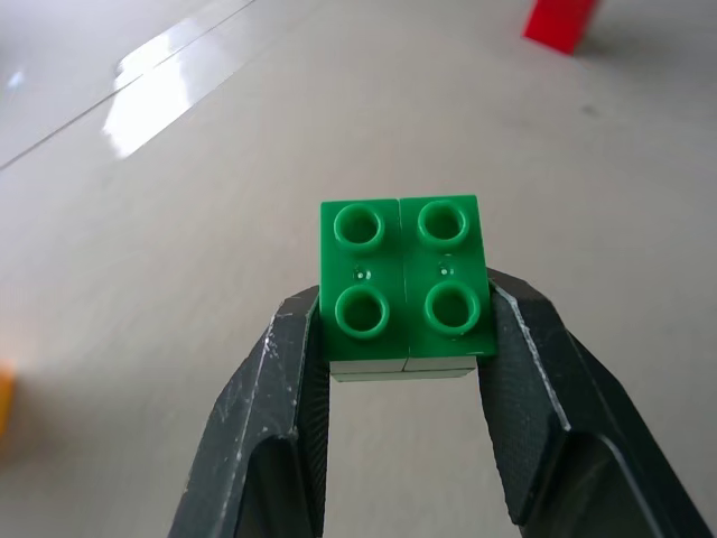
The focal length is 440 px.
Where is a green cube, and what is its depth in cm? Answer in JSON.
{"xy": [404, 285], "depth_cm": 8.6}
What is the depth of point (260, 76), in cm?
24.2
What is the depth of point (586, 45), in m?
0.262
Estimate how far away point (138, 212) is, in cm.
19.1
